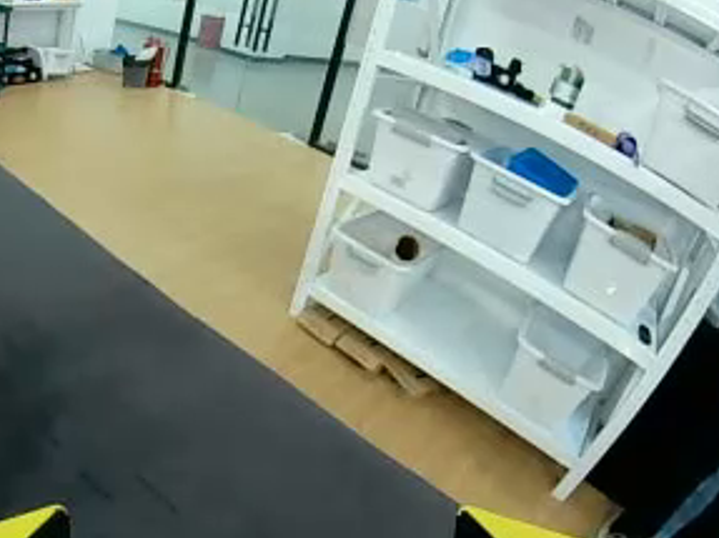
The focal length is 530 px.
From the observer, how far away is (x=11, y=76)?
11.189 ft

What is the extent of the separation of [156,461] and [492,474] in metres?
1.342

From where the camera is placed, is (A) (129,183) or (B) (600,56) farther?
(A) (129,183)

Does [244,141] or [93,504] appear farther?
[244,141]

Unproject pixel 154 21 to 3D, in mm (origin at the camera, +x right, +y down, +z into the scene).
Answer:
(-1655, -2179, 3938)

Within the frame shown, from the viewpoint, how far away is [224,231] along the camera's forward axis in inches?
88.73

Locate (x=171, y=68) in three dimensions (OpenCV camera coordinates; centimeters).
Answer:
(-148.4, -170.0, 397.1)

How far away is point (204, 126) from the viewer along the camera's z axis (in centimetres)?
343.1

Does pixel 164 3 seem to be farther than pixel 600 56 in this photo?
Yes

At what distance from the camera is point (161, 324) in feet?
1.691

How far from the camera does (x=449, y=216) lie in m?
1.552

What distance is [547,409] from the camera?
1.503m

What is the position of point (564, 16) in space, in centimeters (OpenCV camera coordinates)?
(71.0, -85.8, 154.7)

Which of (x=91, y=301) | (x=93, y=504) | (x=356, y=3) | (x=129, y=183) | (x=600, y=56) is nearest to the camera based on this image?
(x=93, y=504)

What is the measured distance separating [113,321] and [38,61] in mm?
4180

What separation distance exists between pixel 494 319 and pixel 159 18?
12.166ft

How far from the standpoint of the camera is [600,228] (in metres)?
1.290

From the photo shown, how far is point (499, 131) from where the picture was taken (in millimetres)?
1728

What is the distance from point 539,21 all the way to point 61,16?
159.98 inches

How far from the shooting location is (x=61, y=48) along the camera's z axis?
3791 mm

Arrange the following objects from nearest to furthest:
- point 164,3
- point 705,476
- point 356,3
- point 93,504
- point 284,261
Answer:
point 93,504 < point 705,476 < point 284,261 < point 356,3 < point 164,3

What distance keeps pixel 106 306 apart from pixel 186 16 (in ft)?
12.846

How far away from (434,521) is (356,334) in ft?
4.587
